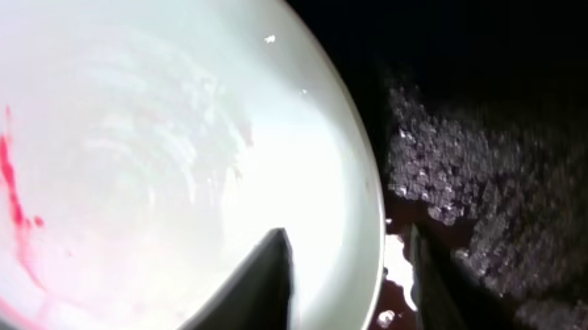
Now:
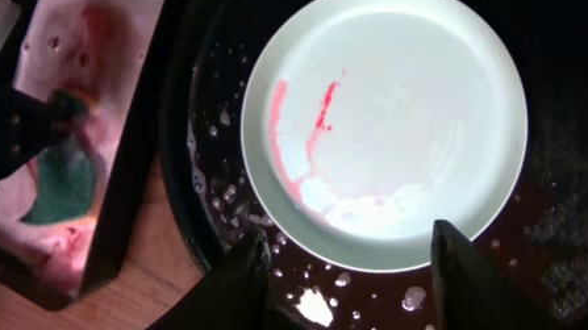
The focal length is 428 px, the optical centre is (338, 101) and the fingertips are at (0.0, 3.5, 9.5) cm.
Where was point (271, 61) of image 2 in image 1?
out of view
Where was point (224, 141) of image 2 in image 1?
out of view
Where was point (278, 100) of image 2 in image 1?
out of view
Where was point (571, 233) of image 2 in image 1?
[503, 280]
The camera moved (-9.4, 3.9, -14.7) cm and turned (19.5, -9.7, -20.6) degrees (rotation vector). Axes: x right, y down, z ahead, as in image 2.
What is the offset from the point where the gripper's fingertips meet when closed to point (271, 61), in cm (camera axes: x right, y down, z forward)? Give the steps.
Same point in image 1: out of view, so can't triangulate
Depth ≈ 31.4 cm
Right of the camera = (x - centre x) · depth / focal length = (271 - 338) · 31.4 / 428 = -4.9 cm
Down from the camera = (y - centre y) · depth / focal length = (61 - 101) · 31.4 / 428 = -2.9 cm
From the fingertips = (right, down, depth) - fingertips = (-4.9, -2.9, 31.4) - (0.0, 3.5, 9.5) = (-4.9, -6.4, 21.9) cm
Between the fingers? no
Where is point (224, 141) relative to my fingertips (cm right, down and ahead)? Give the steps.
Same point in image 1: out of view, so can't triangulate
Depth ≈ 32.4 cm
Right of the camera = (x - centre x) · depth / focal length = (224 - 338) · 32.4 / 428 = -8.6 cm
Down from the camera = (y - centre y) · depth / focal length = (141 - 101) · 32.4 / 428 = 3.0 cm
From the fingertips = (right, down, depth) - fingertips = (-8.6, 3.0, 32.4) - (0.0, 3.5, 9.5) = (-8.6, -0.5, 22.9) cm
Between the fingers? no
